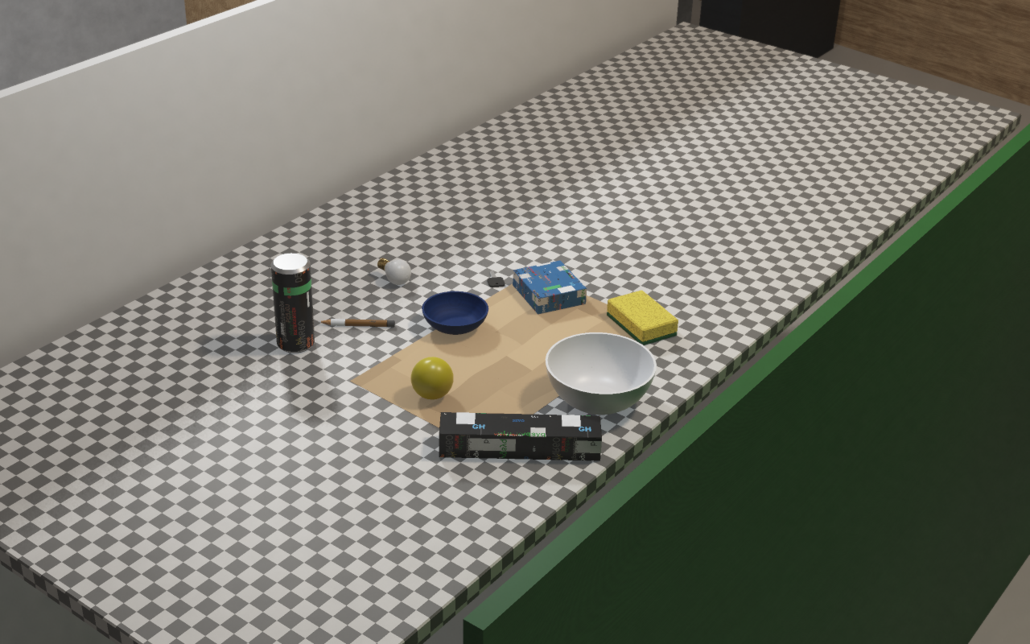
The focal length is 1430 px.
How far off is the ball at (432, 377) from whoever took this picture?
Approximately 6.1 feet
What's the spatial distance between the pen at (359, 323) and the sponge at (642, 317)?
Approximately 1.3 feet
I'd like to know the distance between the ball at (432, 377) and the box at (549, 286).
Approximately 1.0 feet
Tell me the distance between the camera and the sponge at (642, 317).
Approximately 6.7 feet
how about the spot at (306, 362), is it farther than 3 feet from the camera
Yes
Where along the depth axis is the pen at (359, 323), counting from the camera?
Approximately 6.7 feet
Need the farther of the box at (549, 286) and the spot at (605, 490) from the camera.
The spot at (605, 490)
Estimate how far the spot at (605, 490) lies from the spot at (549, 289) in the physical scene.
Approximately 4.0 feet
